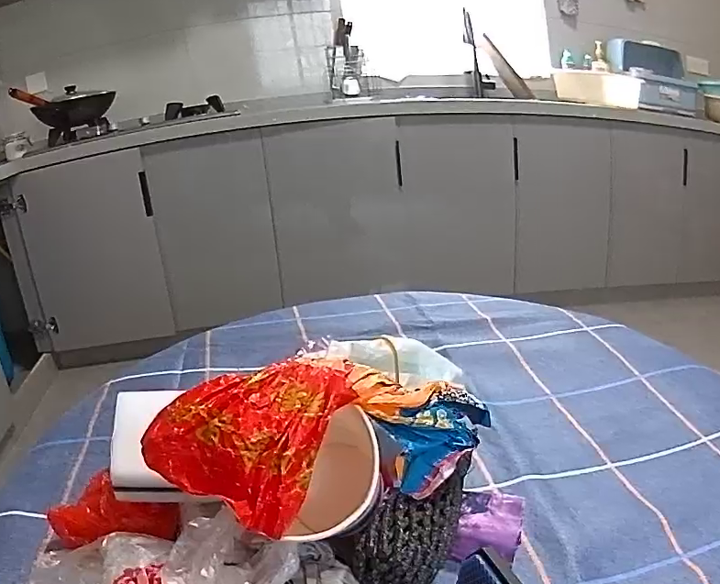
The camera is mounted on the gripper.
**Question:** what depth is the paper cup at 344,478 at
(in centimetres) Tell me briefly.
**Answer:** 21.3 cm or so.

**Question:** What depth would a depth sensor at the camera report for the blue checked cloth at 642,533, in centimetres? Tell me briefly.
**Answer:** Close to 28.0 cm.

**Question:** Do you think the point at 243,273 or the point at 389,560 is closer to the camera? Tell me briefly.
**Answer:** Going with the point at 389,560.

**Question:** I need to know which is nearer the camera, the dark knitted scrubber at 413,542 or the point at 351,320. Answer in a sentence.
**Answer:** The dark knitted scrubber at 413,542 is the nearer one.

